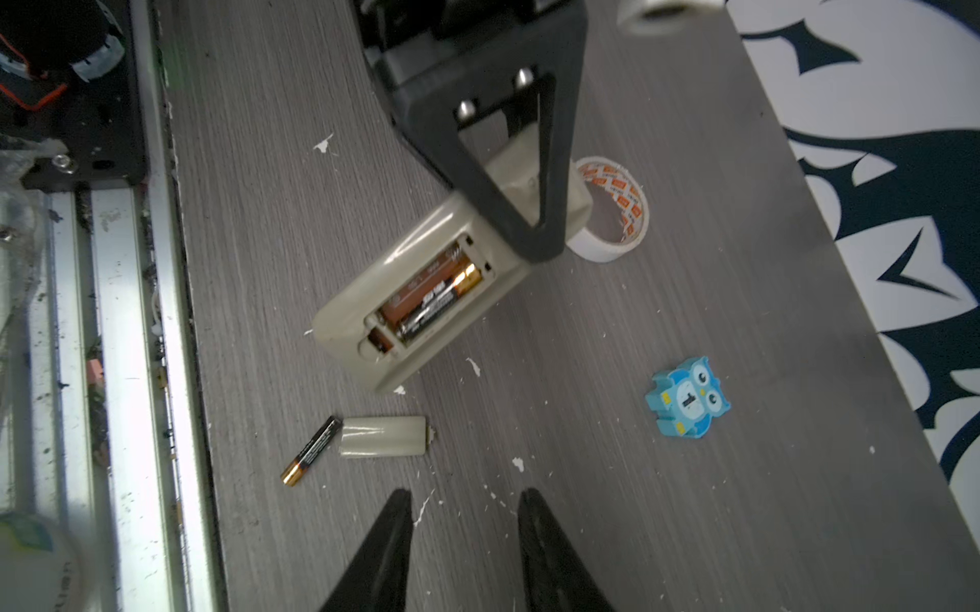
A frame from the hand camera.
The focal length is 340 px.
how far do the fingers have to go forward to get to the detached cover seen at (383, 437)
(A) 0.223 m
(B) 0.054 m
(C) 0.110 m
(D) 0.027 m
C
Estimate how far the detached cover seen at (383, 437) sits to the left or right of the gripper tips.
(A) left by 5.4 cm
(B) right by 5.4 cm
A
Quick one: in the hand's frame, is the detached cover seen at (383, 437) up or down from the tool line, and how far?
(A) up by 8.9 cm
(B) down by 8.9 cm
B
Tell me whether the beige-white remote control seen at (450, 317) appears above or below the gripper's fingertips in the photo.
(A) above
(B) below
A
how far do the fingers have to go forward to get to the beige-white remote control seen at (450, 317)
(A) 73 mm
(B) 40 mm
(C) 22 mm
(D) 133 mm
A
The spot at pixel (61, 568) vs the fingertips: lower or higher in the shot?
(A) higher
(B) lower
B
